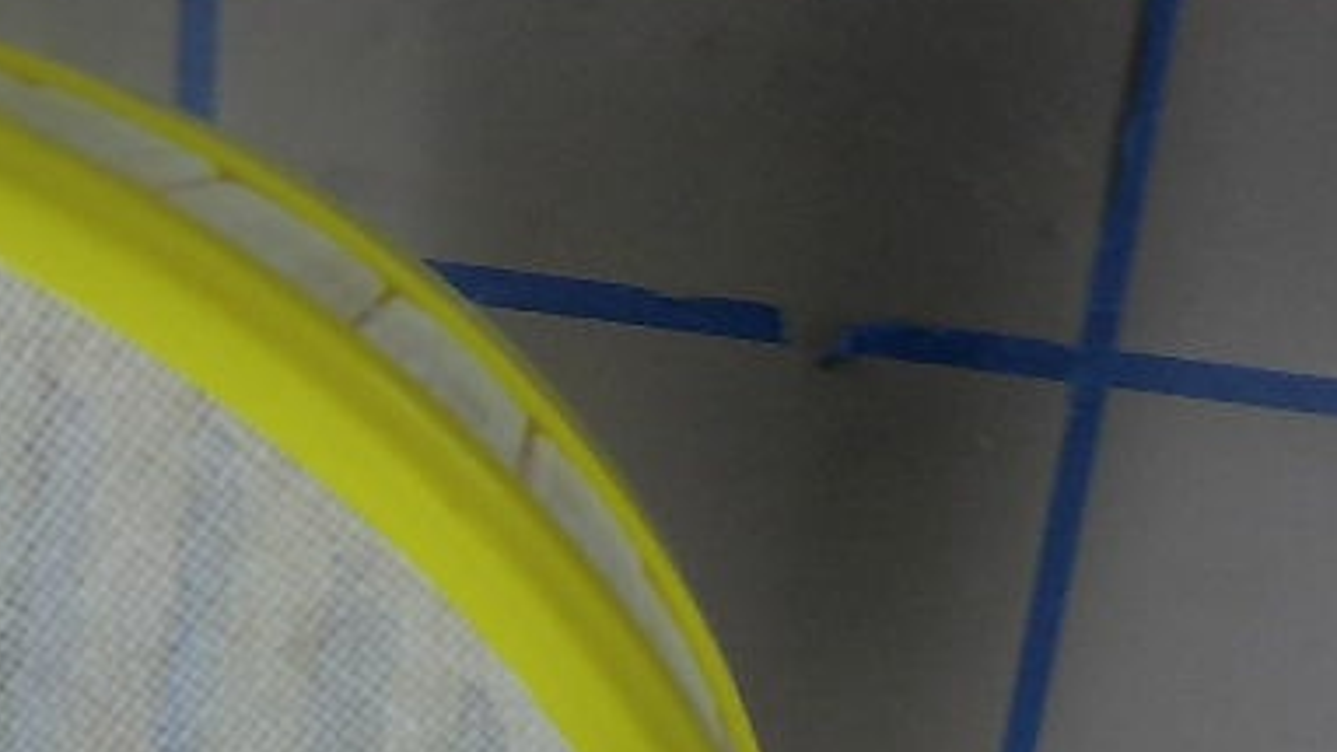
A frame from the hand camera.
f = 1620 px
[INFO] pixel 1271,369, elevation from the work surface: 0.0 inches
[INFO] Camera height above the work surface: 16.8 inches
